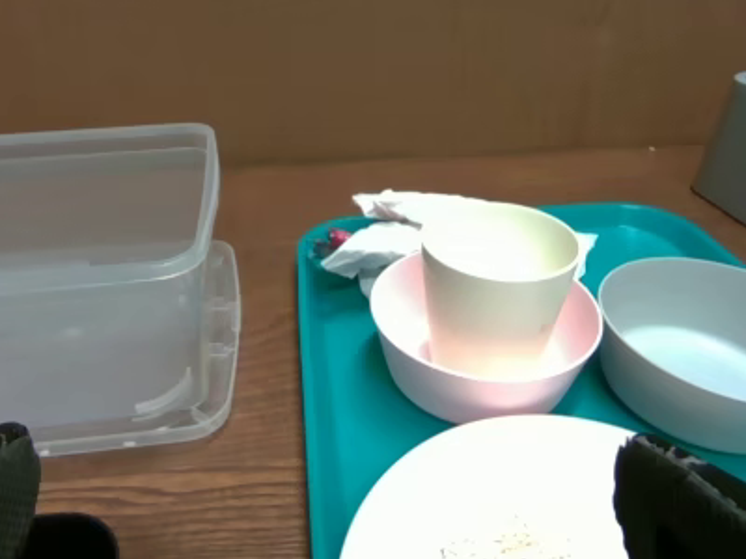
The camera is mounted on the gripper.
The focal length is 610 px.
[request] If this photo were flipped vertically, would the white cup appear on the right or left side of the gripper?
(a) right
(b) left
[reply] (a) right
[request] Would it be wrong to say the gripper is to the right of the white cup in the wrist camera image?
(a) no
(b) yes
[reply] (b) yes
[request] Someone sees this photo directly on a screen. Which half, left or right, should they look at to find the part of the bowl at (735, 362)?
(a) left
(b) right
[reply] (b) right
